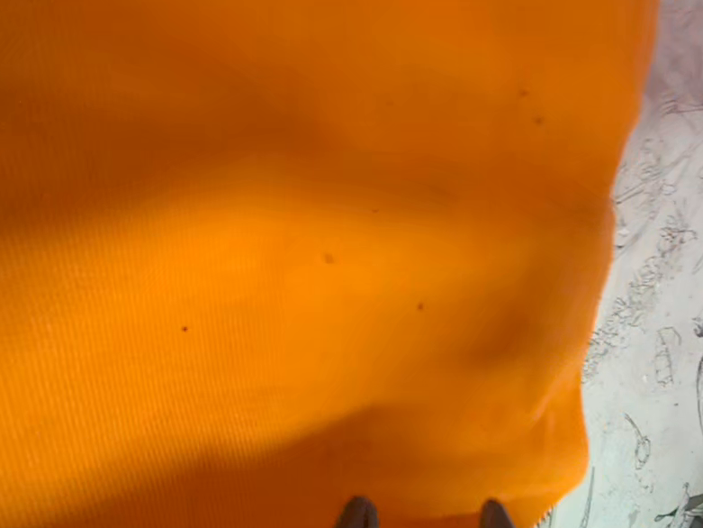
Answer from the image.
viewer distance to the spot at (x=684, y=170) (millimetres): 336
camera depth of the spot at (x=357, y=97) (millimetres): 155
the spot at (x=371, y=79) camera depth (millimetres): 156
real distance the spot at (x=647, y=102) to the spot at (x=383, y=77) (millimetres): 206
